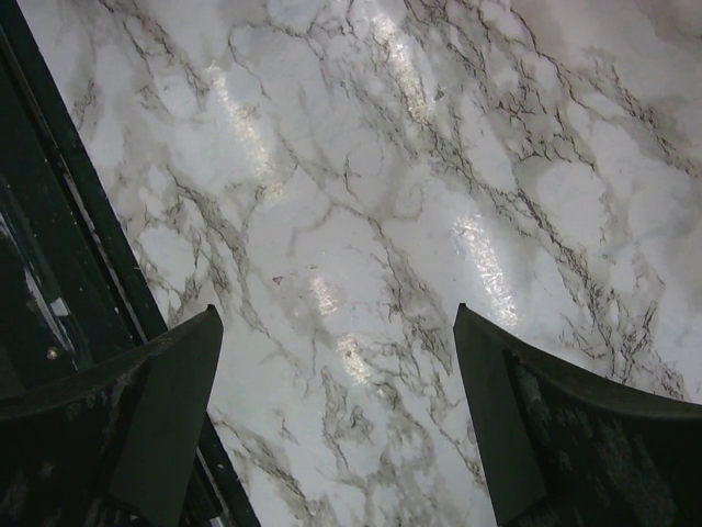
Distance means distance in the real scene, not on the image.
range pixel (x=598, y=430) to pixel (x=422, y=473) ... 33 centimetres.
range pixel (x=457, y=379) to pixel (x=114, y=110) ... 35 centimetres.
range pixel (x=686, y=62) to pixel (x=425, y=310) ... 24 centimetres.
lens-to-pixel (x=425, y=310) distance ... 33 centimetres.
